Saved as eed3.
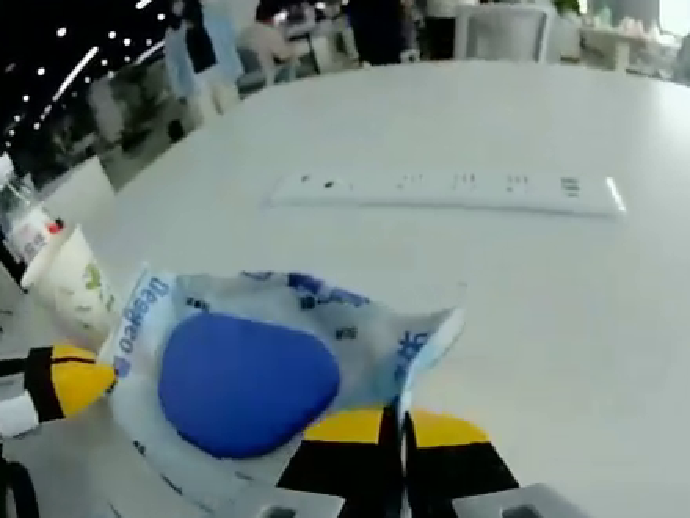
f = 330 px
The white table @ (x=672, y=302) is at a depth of 11.0 cm.
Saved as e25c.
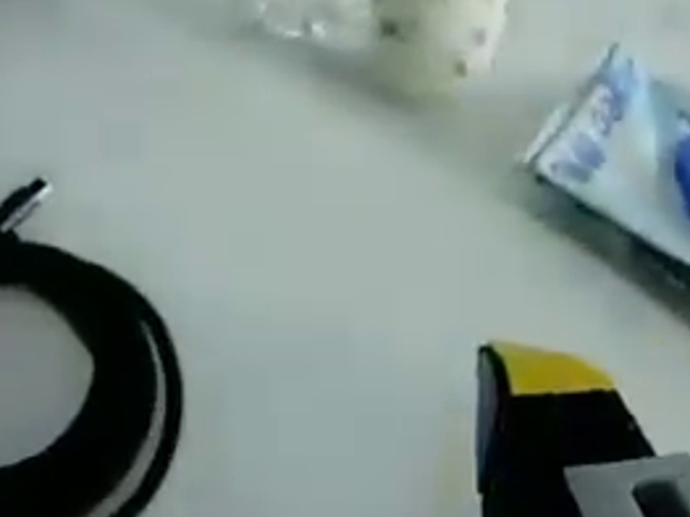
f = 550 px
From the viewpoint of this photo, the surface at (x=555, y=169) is 18.2 cm away.
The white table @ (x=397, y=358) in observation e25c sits 15.3 cm from the camera.
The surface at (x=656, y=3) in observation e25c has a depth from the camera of 30.8 cm.
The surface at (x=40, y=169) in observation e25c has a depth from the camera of 20.1 cm.
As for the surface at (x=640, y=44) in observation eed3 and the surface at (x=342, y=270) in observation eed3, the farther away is the surface at (x=640, y=44) in observation eed3.
